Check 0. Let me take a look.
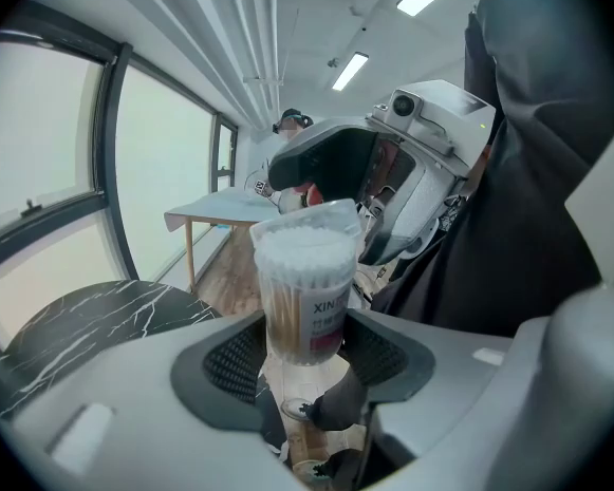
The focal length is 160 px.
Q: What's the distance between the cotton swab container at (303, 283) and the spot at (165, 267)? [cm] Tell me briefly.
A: Roughly 177 centimetres.
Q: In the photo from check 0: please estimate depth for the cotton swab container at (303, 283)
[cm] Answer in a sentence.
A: The cotton swab container at (303, 283) sits about 7 centimetres away.
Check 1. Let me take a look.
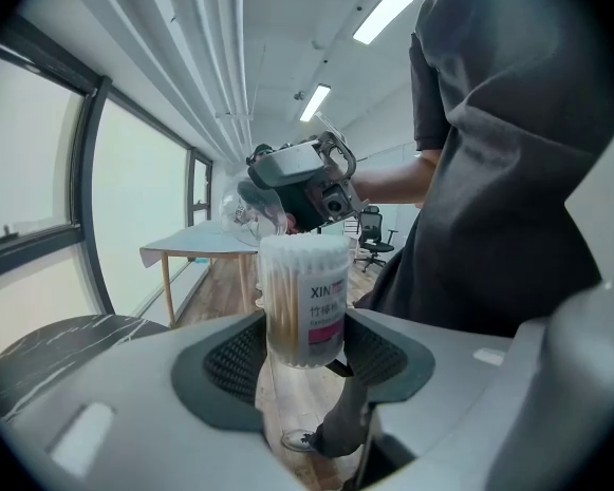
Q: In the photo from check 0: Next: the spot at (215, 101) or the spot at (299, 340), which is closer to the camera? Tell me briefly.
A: Going with the spot at (299, 340).
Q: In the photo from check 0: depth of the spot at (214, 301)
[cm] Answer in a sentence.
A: It's roughly 123 centimetres from the lens.
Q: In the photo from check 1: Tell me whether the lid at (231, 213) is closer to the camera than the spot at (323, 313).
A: nope
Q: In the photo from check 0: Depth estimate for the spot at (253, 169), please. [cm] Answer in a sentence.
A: I'd say 315 centimetres.
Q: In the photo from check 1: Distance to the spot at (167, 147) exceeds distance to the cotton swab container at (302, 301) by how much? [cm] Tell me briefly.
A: 112 centimetres more distance.
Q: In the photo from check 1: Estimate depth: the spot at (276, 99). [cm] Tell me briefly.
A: Looks like 252 centimetres.
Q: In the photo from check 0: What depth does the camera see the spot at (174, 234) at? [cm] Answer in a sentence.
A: That's 134 centimetres.
